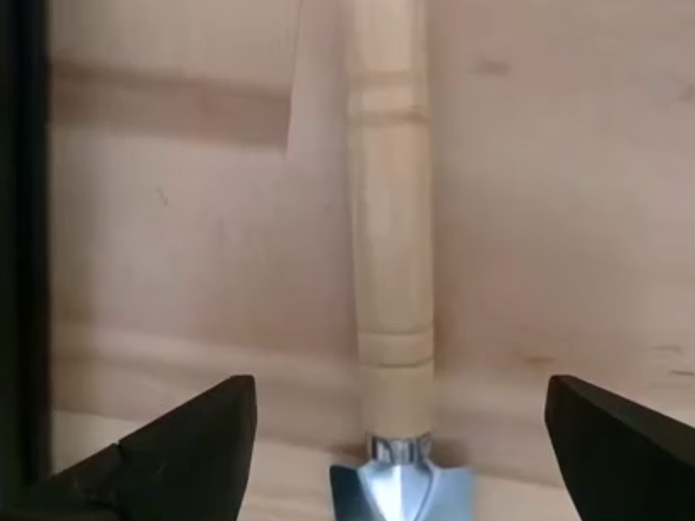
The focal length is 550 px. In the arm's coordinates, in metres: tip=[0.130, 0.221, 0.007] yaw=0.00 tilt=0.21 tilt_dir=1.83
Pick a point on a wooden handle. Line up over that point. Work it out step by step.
Wooden handle: pixel (406, 372)
Spot straight below the gripper: (405, 391)
Gap right in the picture ≈ 0.000 m
Gap up in the picture ≈ 0.004 m
Picture right, in the arm's axes = (cos(yaw), sin(yaw)) = (cos(0.00), sin(0.00)) = (1.000, 0.000)
Picture up, in the arm's axes = (-sin(yaw), cos(yaw)) = (0.000, 1.000)
Move = gap right · picture right + gap up · picture up = 0.000 · (1.000, 0.000) + 0.004 · (0.000, 1.000) = (0.000, 0.004) m
Goal = tip + move = (0.130, 0.221) + (0.000, 0.004) = (0.130, 0.225) m
Length of the move = √(0.000² + 0.004²) = 0.004 m
Lined up to begin with (within 0.02 m)? 0.004 < 0.02, so yes
